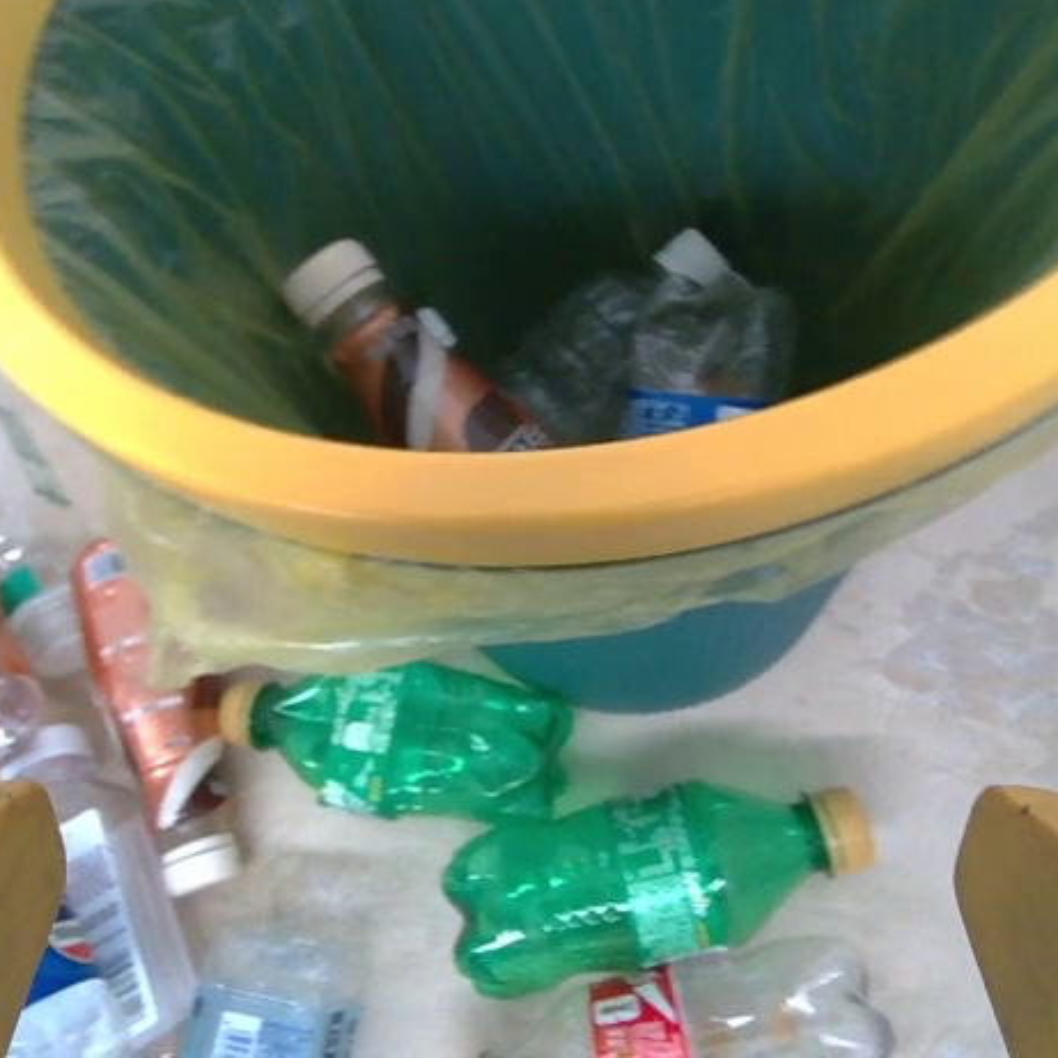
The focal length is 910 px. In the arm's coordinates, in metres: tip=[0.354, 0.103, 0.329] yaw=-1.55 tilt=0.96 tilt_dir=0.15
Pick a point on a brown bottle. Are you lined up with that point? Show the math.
Brown bottle: pixel (405, 370)
Spot straight below the gripper: (640, 928)
Offset right in the image ≈ -0.063 m
Offset up in the image ≈ 0.166 m
Image right, in the arm's axes = (cos(yaw), sin(yaw)) = (cos(-1.55), sin(-1.55)) = (0.021, -1.000)
Image up, in the arm's axes = (-sin(yaw), cos(yaw)) = (1.000, 0.021)
Move = offset right × image right + offset up × image up = -0.063 × (0.021, -1.000) + 0.166 × (1.000, 0.021) = (0.165, 0.066) m
Goal = tip + move = (0.354, 0.103) + (0.165, 0.066) = (0.519, 0.169) m
Distance to move = √(0.165² + 0.066²) = 0.178 m
Lined up (within 0.02 m)? 0.178 ≥ 0.02, so no
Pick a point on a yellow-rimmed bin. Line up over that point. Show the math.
Yellow-rimmed bin: pixel (531, 496)
Spot straight below the gripper: (640, 928)
Offset right in the image ≈ 0.001 m
Offset up in the image ≈ 0.046 m
Image right, in the arm's axes = (cos(yaw), sin(yaw)) = (cos(-1.55), sin(-1.55)) = (0.021, -1.000)
Image up, in the arm's axes = (-sin(yaw), cos(yaw)) = (1.000, 0.021)
Move = offset right × image right + offset up × image up = 0.001 × (0.021, -1.000) + 0.046 × (1.000, 0.021) = (0.046, 0.000) m
Goal = tip + move = (0.354, 0.103) + (0.046, 0.000) = (0.400, 0.103) m
Distance to move = √(0.046² + 0.000²) = 0.046 m
Lined up to begin with (within 0.02 m)? 0.046 ≥ 0.02, so no
